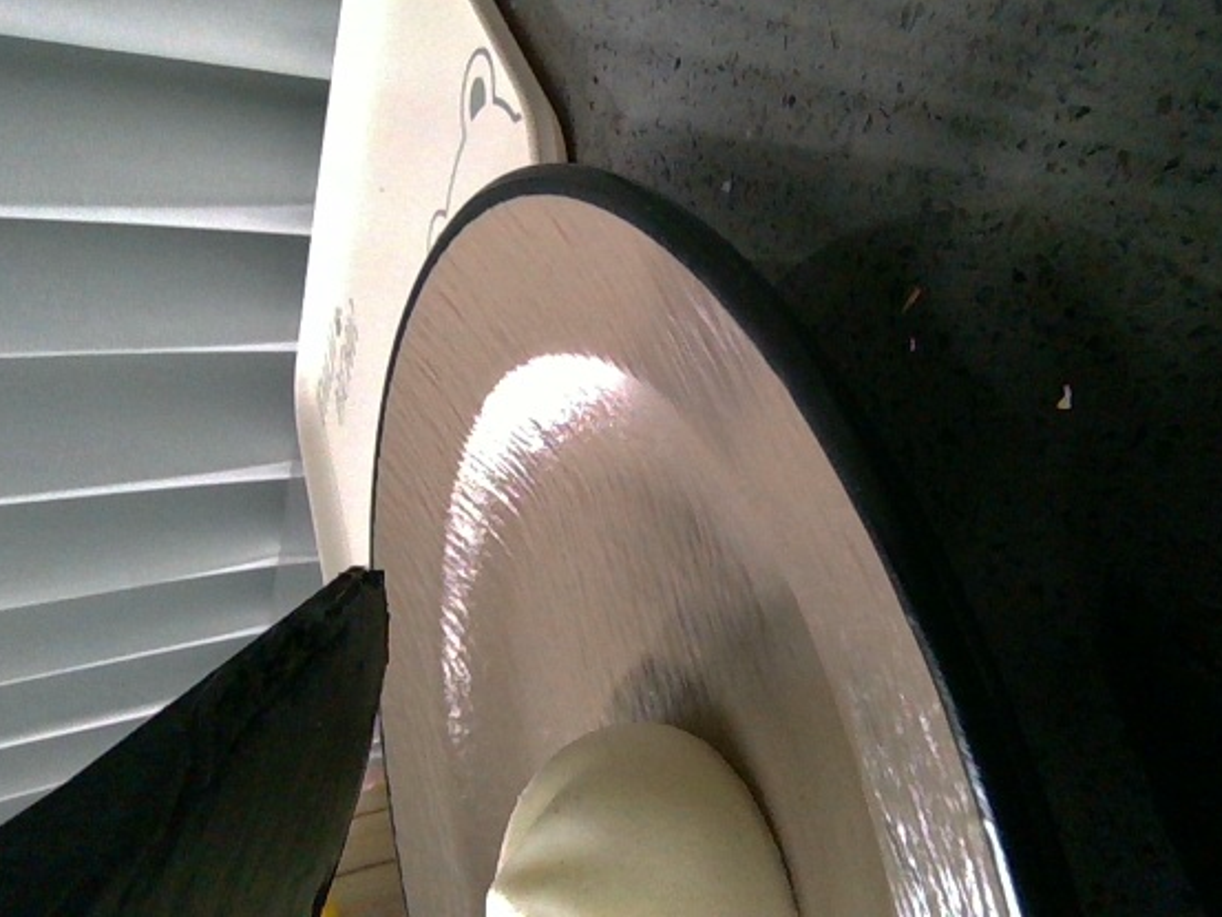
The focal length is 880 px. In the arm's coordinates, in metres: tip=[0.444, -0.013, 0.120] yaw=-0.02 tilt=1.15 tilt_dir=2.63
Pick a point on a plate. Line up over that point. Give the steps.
Plate: pixel (633, 524)
Spot straight below the gripper: (1003, 553)
Error right in the image ≈ -0.064 m
Error up in the image ≈ -0.006 m (measured in the arm's xy plane; from this camera angle, the point appears above the landing spot)
Image right, in the arm's axes = (cos(yaw), sin(yaw)) = (cos(-0.02), sin(-0.02)) = (1.000, -0.020)
Image up, in the arm's axes = (-sin(yaw), cos(yaw)) = (0.020, 1.000)
Move = error right * image right + error up * image up = -0.064 * (1.000, -0.020) + (-0.006) * (0.020, 1.000) = (-0.064, -0.005) m
New position = tip + move = (0.444, -0.013) + (-0.064, -0.005) = (0.380, -0.018) m
Distance to move = sqrt((-0.064)^2 + (-0.005)^2) = 0.064 m
Lined up before moving (within 0.02 m)? 0.064 >= 0.02, so no
